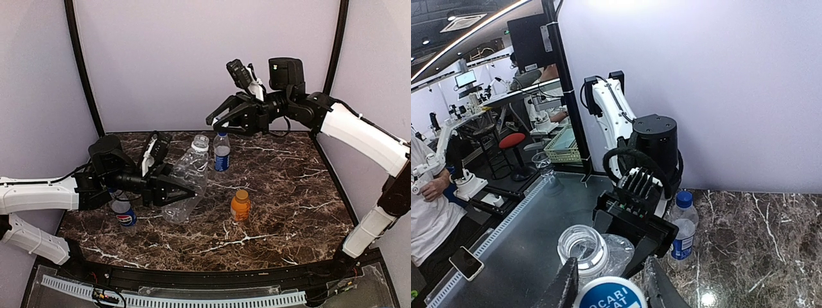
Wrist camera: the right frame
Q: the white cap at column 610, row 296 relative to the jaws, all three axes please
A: Left 0 millimetres / down 0 millimetres / back 16 millimetres
